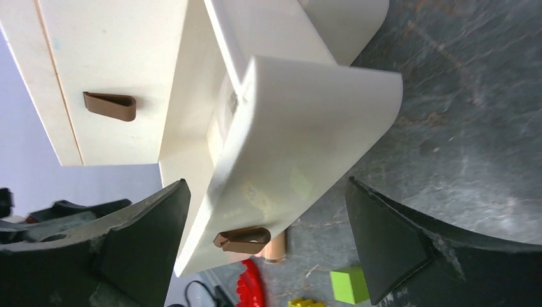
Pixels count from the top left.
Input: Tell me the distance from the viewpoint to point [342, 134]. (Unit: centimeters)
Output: About 12.1 cm.
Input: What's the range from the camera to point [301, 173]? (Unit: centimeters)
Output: About 14.2 cm.
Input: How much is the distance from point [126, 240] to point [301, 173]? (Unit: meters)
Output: About 0.085 m.
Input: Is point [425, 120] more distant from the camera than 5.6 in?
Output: Yes.
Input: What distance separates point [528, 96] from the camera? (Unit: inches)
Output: About 5.7 in.
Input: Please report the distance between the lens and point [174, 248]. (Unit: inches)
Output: About 4.9 in.
